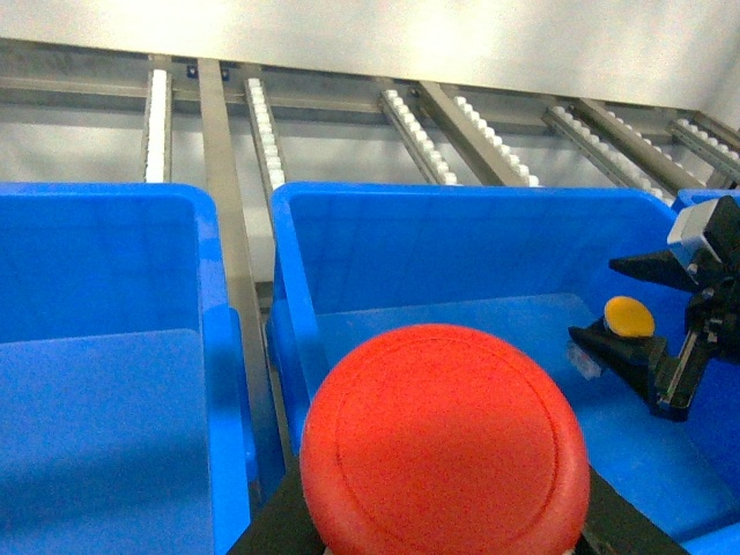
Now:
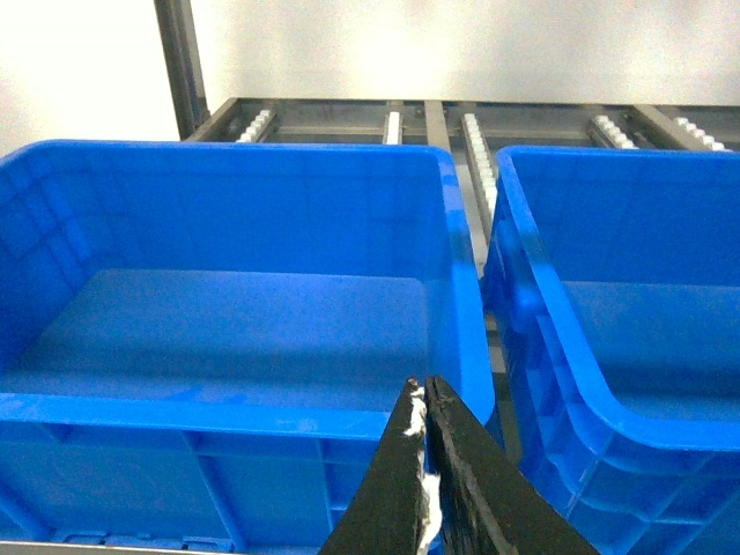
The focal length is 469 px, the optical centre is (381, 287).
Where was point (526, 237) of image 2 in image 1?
[304, 345]
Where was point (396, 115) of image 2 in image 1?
[161, 74]
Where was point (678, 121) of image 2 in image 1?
[457, 101]
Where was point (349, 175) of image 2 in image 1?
[71, 223]
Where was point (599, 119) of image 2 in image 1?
[389, 94]
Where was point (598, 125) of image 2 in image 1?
[388, 100]
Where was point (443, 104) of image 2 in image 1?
[221, 66]
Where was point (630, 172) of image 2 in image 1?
[417, 209]
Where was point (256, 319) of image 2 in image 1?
out of view
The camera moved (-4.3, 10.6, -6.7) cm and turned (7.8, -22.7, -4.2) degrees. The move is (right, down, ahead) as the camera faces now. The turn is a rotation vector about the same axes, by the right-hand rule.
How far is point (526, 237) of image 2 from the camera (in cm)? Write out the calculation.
Same point in image 1: (304, 345)
Lens distortion: small
Corrected for the turn = (304, 345) rotated by (-7.8, 22.7, 4.2) degrees = (486, 414)
Shift in y = 414 − 237 = 177 px
Pixels from centre = 414 − 287 = 127 px
Depth = (focal length × move down − pixels from centre × move ahead) ÷ shift = (469 × 10.6 − 127 × (-6.7)) ÷ 177 = (4971.4 − (-850.9)) ÷ 177 = 5822.3 ÷ 177 = 32.9 cm
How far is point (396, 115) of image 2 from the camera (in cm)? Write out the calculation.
Same point in image 1: (161, 74)
Lens distortion: small
Corrected for the turn = (161, 74) rotated by (-7.8, 22.7, 4.2) degrees = (378, 155)
Shift in y = 155 − 115 = 40 px
Pixels from centre = 155 − 287 = -132 px
Depth = (focal length × move down − pixels from centre × move ahead) ÷ shift = (469 × 10.6 − (-132) × (-6.7)) ÷ 40 = (4971.4 − 884.4) ÷ 40 = 4087 ÷ 40 = 102.2 cm
